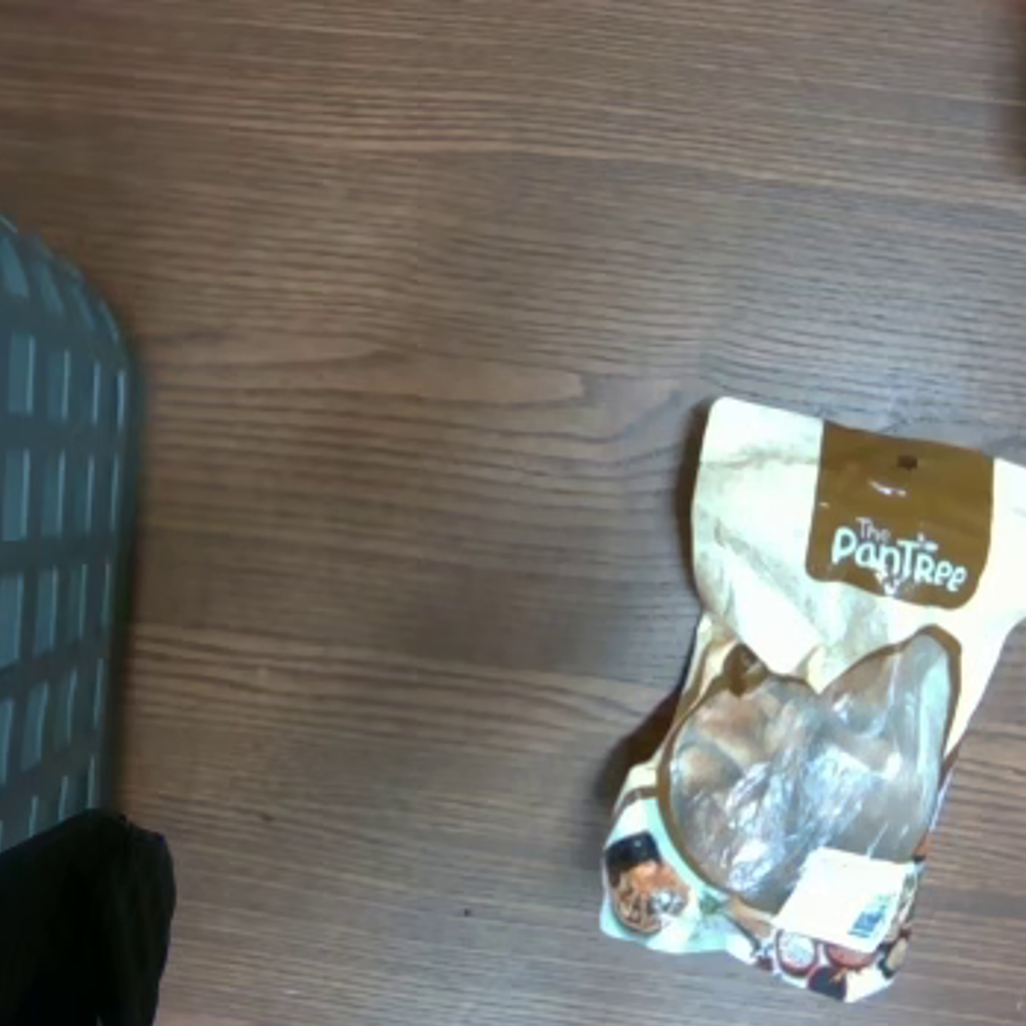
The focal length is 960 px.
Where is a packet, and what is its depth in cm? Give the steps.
Location: (877, 542)
Edge pixels: (773, 974), (901, 442)
Size in the image = sqrt((901 - 773)^2 + (974 - 442)^2) = 547 px
Real size ≈ 21.2 cm
Distance from the camera = focal length * real size / size in the image = 960 * 21.2 / 547 = 37.2 cm
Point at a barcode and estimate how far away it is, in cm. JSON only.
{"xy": [871, 915], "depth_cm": 37.2}
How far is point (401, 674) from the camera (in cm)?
39.5
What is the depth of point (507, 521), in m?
0.394
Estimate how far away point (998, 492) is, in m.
0.364
